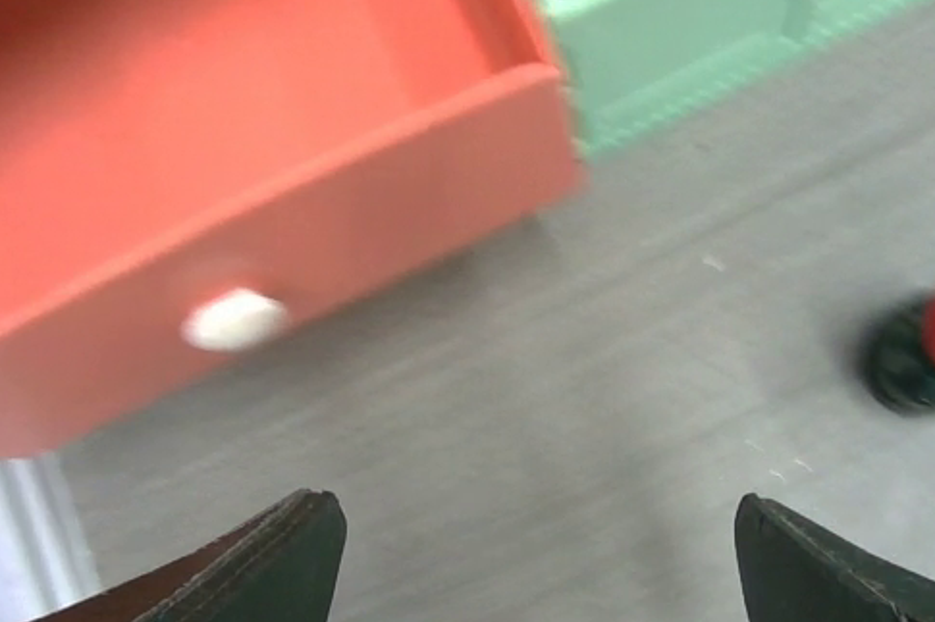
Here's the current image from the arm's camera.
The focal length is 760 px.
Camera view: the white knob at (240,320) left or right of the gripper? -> left
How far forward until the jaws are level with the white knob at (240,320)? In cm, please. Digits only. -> 5.1
